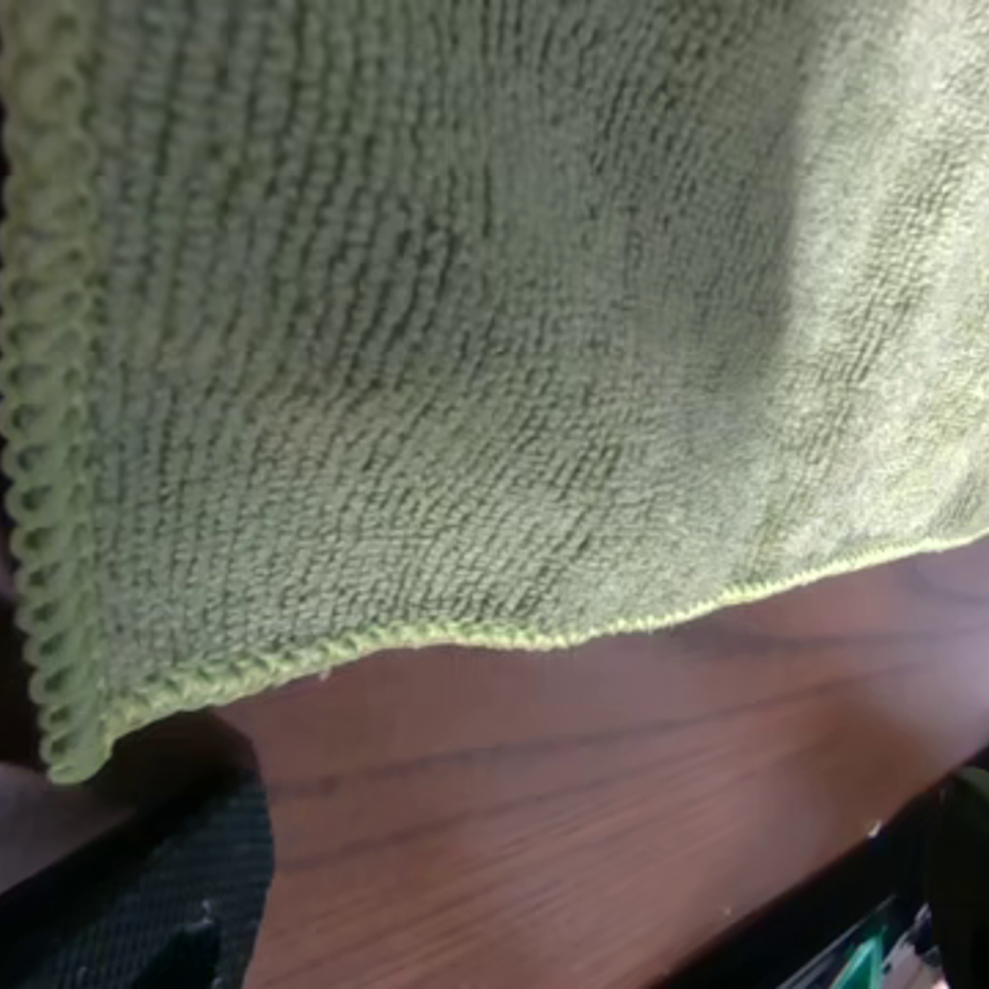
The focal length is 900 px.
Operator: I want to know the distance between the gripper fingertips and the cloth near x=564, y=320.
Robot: From the end effector fingertips to the cloth near x=564, y=320 it is 5 centimeters.
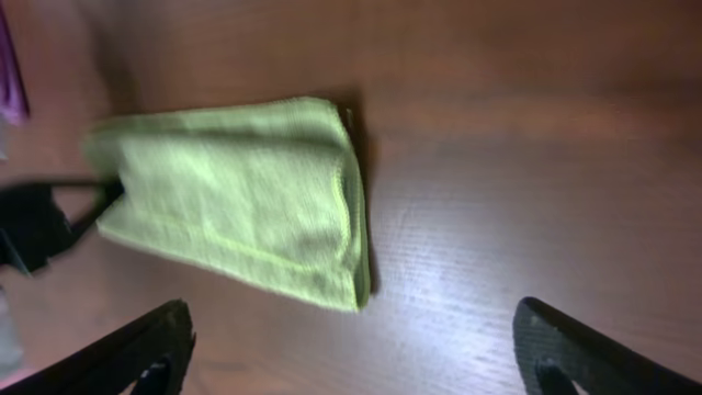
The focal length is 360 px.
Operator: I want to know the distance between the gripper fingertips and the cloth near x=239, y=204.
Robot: From the end effector fingertips to the cloth near x=239, y=204 it is 17 centimeters.
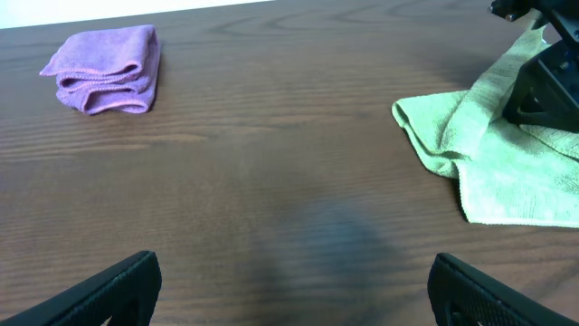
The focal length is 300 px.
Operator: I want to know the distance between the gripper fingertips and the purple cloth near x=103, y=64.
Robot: From the end effector fingertips to the purple cloth near x=103, y=64 it is 35 centimeters.
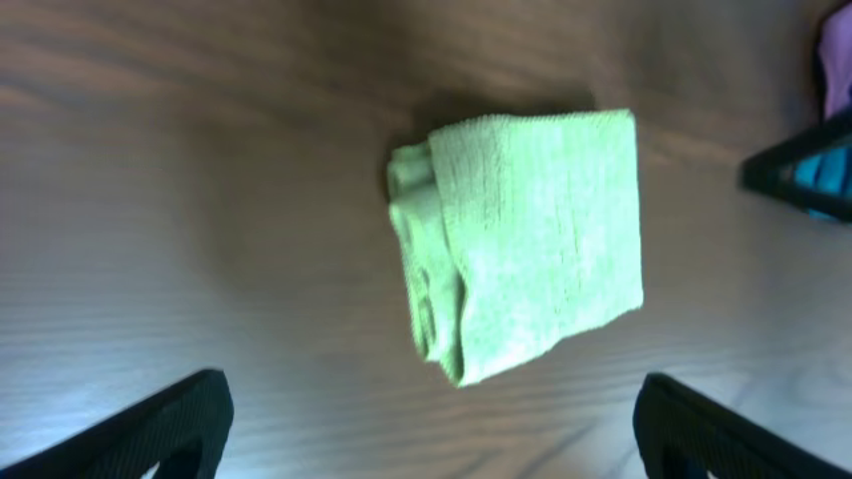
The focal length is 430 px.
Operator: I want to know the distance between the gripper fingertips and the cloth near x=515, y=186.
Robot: From the end effector fingertips to the cloth near x=515, y=186 it is 14 centimeters.
